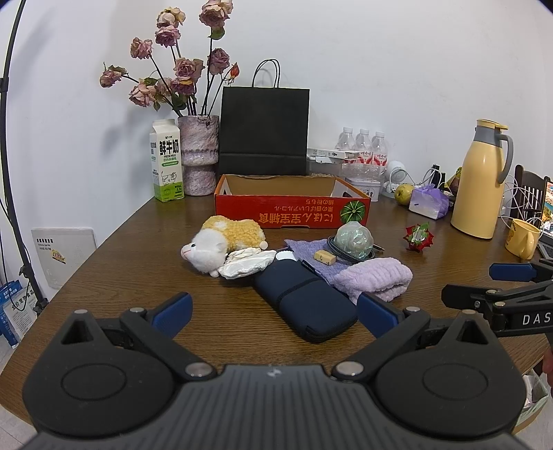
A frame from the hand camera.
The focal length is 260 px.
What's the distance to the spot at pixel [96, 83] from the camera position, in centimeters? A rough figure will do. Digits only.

65

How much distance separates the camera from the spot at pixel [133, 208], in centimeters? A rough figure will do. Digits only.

84

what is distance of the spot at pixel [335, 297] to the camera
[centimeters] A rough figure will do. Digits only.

28

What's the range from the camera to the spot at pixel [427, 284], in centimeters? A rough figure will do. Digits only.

35

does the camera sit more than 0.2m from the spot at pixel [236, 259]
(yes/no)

yes

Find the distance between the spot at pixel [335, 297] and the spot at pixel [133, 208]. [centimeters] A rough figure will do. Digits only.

83

